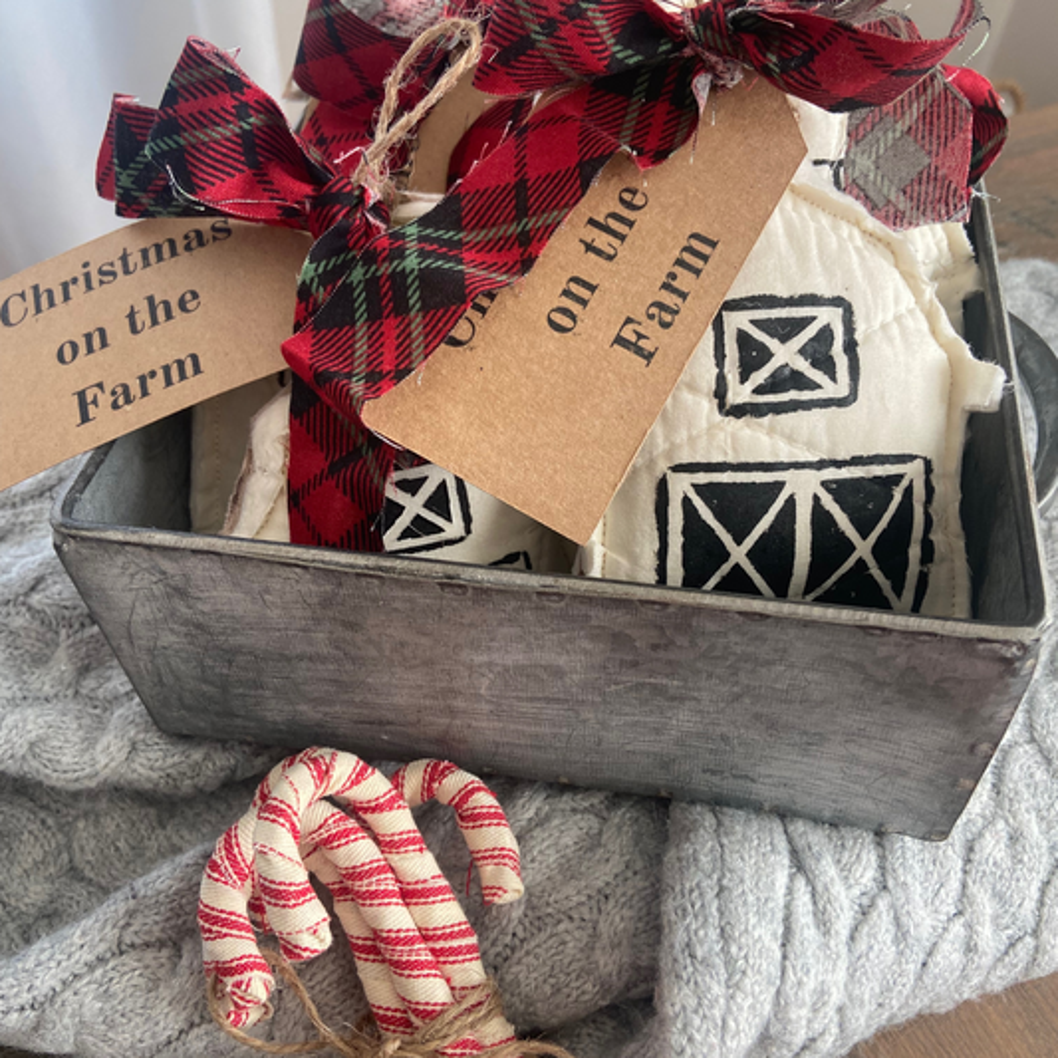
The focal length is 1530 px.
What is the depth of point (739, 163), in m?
0.34
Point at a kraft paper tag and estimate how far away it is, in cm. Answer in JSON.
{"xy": [598, 322], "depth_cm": 33.2}
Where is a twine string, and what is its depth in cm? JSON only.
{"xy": [413, 116], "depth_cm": 33.7}
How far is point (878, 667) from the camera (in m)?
0.33
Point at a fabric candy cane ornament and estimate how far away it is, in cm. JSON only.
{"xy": [366, 904], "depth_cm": 34.8}
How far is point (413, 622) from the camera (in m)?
0.34
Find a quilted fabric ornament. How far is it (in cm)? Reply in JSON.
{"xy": [816, 419], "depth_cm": 34.9}
